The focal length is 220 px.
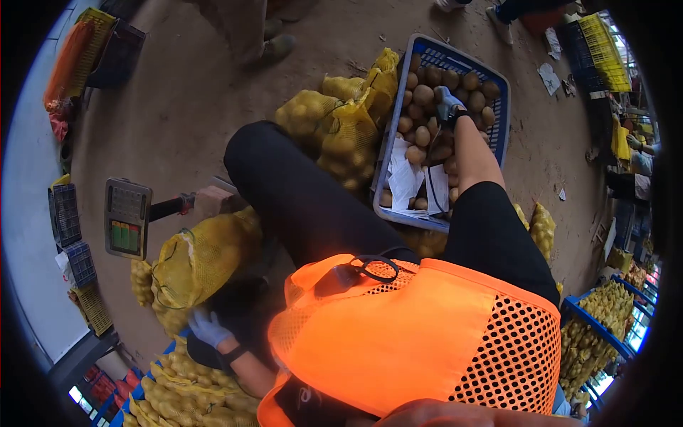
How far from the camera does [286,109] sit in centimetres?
65.3

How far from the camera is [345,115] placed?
1.676 feet

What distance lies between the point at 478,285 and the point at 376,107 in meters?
0.564

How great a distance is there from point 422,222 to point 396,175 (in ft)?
0.479

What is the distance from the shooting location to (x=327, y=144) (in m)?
0.594

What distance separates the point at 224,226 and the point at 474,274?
0.541 m

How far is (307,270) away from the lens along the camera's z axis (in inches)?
15.23

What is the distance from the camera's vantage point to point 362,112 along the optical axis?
531 millimetres

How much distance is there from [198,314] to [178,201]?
472 mm

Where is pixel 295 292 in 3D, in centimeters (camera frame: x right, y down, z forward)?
(-7.6, 16.9, 40.1)

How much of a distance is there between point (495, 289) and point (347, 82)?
688 mm

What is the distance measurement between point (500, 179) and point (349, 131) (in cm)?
37.9

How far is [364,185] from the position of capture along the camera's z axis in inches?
25.04

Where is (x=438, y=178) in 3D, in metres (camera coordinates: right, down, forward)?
(0.328, -0.087, 0.632)

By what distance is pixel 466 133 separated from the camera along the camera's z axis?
1.237 feet

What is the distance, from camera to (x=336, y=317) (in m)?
0.218

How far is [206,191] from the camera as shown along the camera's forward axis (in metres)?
0.629

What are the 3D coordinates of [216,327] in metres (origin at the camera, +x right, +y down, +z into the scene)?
(-0.276, 0.284, 0.399)

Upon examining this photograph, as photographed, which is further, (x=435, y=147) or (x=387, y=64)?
(x=435, y=147)
